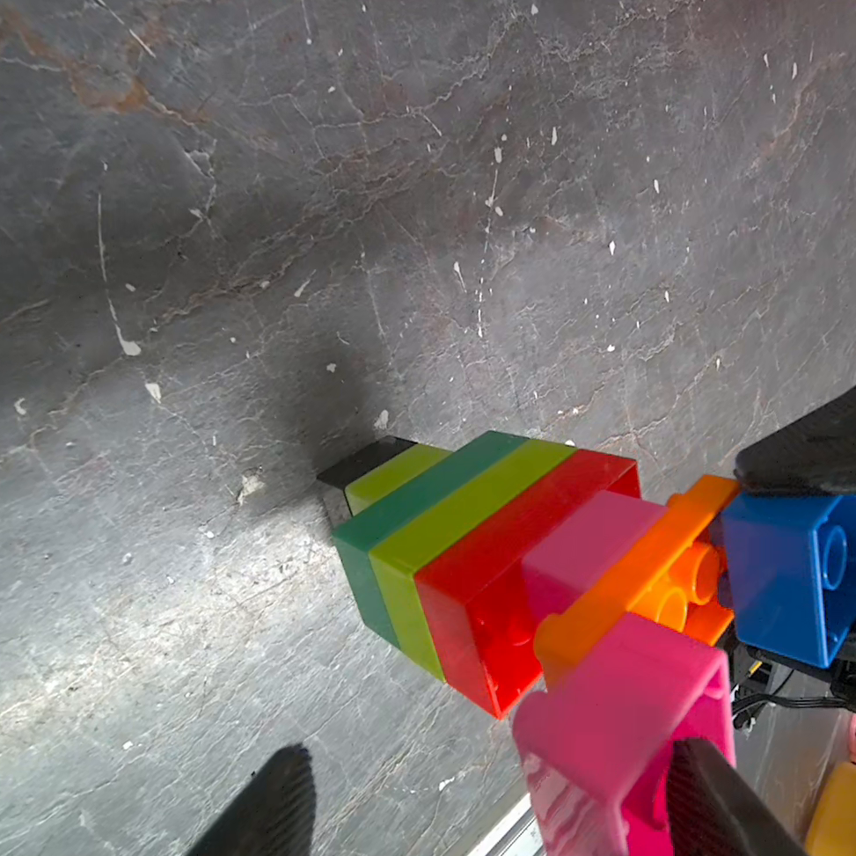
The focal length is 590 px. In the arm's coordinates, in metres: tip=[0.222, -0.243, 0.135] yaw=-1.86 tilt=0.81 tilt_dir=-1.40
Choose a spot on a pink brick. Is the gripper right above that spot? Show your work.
Pink brick: pixel (607, 731)
Where the gripper would land: (490, 785)
Error right in the image ≈ 0.006 m
Error up in the image ≈ 0.014 m
Image right, in the arm's axes = (cos(yaw), sin(yaw)) = (cos(-1.86), sin(-1.86)) = (-0.285, -0.958)
Image up, in the arm's axes = (-sin(yaw), cos(yaw)) = (0.958, -0.285)
Move = error right × image right + error up × image up = 0.006 × (-0.285, -0.958) + 0.014 × (0.958, -0.285) = (0.012, -0.010) m
Target = tip + move = (0.222, -0.243) + (0.012, -0.010) = (0.234, -0.253) m
Length of the move = √(0.012² + (-0.010)²) = 0.016 m
Lined up (within 0.02 m)? 0.016 < 0.02, so yes
